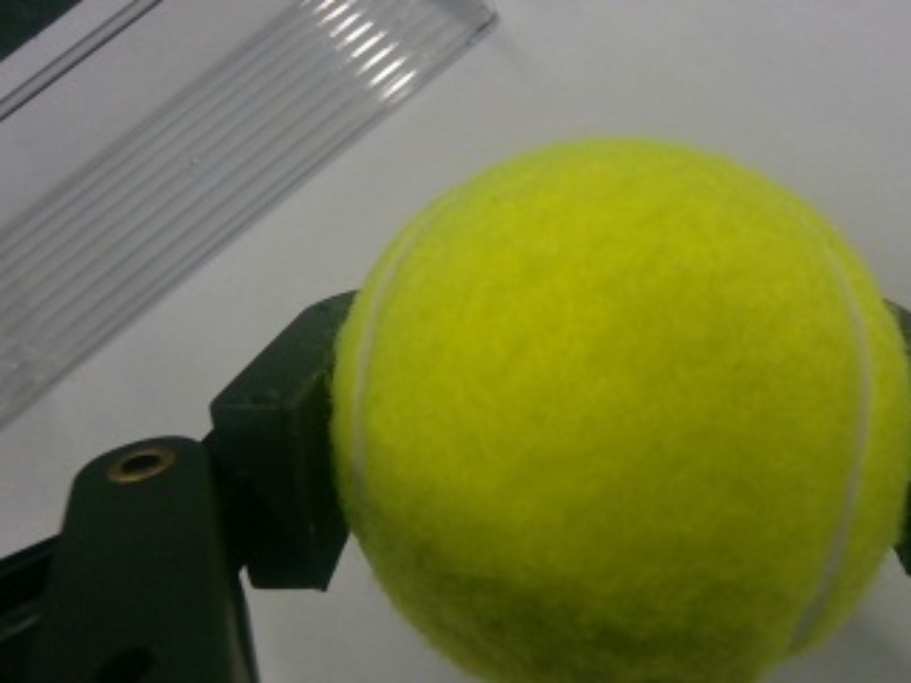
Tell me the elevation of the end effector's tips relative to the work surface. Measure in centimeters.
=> 5
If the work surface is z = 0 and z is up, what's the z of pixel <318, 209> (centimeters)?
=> 0
